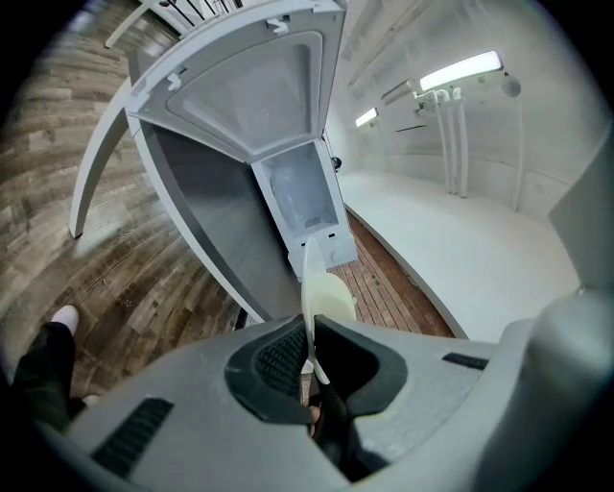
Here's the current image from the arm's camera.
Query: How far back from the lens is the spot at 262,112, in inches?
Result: 7.7 in.
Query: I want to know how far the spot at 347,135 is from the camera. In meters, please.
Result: 4.285 m.
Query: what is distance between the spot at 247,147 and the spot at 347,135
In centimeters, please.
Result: 554.6 cm.
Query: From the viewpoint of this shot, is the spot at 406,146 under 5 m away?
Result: Yes.
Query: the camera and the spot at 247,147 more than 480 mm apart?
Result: No.
